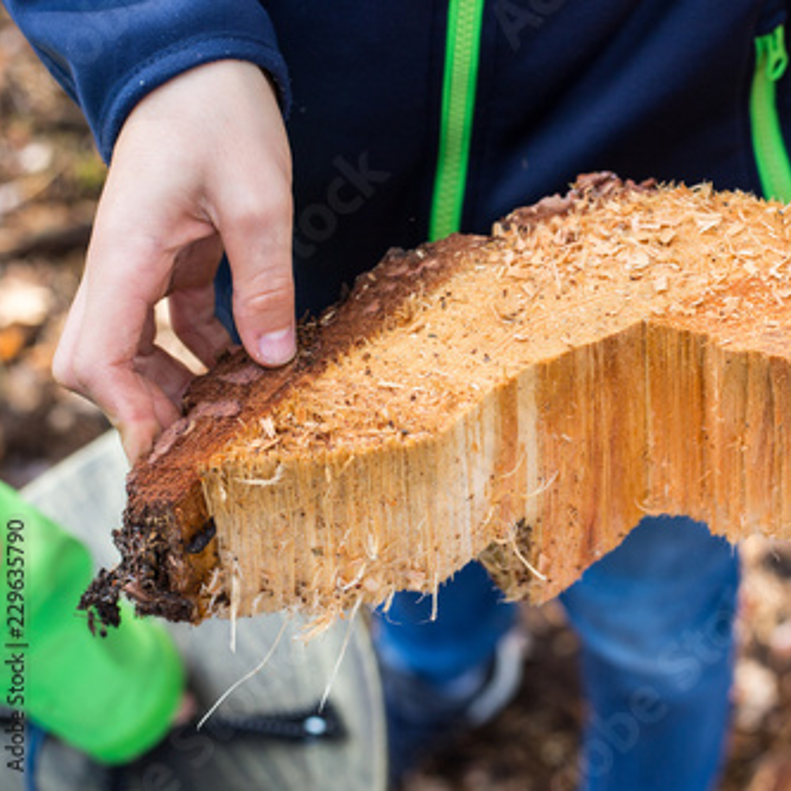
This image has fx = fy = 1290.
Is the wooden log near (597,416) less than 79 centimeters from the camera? yes
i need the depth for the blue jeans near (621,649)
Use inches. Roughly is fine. ~30 inches
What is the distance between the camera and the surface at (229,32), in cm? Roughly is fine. ~50 centimeters
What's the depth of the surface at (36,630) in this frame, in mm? ~609 millimeters
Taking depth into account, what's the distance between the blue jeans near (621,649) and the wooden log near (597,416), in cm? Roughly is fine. ~27 centimeters
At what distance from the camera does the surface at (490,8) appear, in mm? ~555 millimeters
